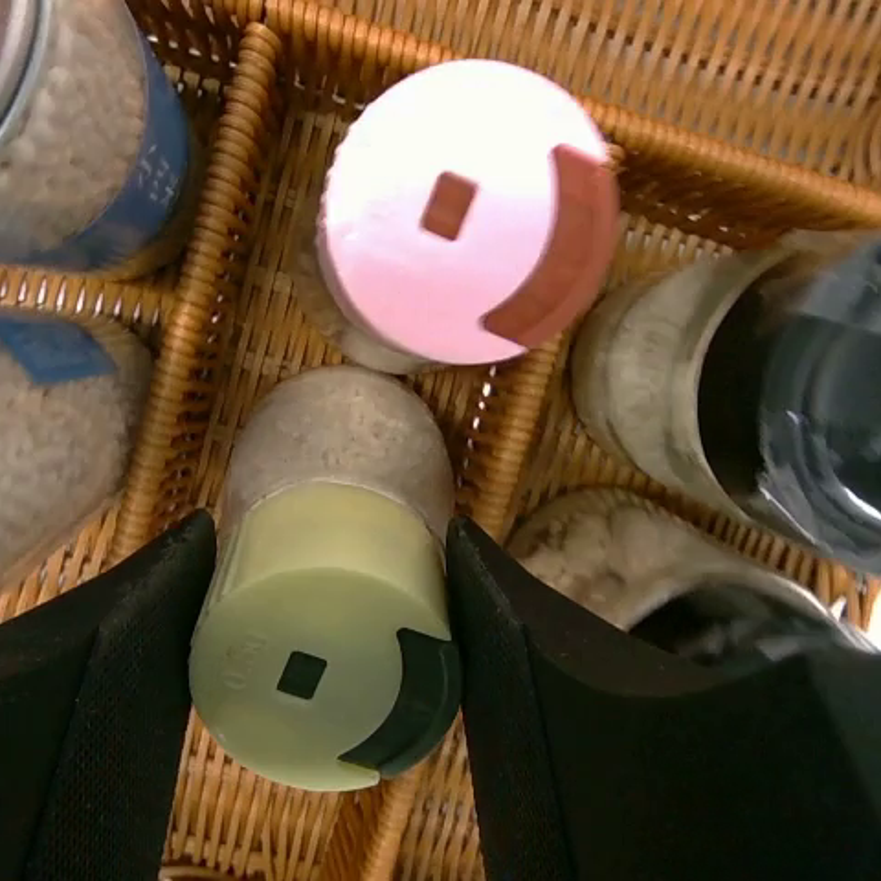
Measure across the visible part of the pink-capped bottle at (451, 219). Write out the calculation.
Real span ~ 4.6 cm
Edges: (331, 165), (598, 287)
Apparent span = sqrt((598 - 331)**2 + (287 - 165)**2) = 294 px
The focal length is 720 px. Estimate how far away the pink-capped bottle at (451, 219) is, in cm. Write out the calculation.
Distance from the camera = focal length * real span / apparent span = 720 * 4.6 / 294 = 11.3 cm
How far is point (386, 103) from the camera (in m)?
0.11
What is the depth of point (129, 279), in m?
0.21
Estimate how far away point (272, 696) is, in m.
0.11
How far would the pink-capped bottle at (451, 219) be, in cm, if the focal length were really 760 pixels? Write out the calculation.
Distance from the camera = focal length * real span / apparent span = 760 * 4.6 / 294 = 11.9 cm
